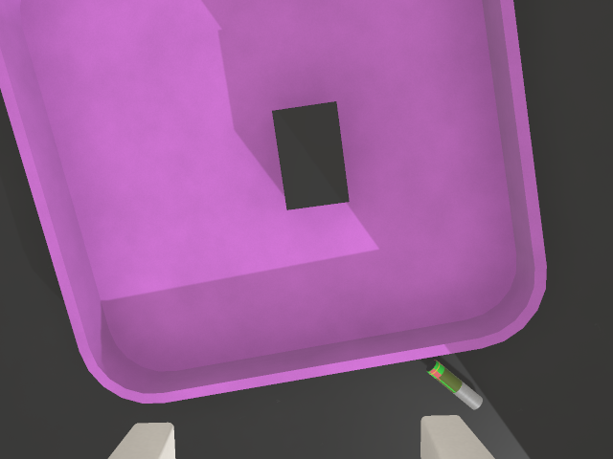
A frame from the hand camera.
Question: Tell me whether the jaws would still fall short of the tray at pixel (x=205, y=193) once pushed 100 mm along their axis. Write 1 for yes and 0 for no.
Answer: 1

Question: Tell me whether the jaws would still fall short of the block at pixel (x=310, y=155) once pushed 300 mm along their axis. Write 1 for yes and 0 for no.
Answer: 0

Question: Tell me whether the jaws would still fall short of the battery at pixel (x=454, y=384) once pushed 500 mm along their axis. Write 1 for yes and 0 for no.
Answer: 0

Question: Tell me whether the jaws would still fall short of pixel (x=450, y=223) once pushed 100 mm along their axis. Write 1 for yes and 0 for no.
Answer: 1

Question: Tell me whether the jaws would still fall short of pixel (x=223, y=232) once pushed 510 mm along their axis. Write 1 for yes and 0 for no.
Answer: 0

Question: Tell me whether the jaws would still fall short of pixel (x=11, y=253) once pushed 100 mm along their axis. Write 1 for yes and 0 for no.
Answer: 1

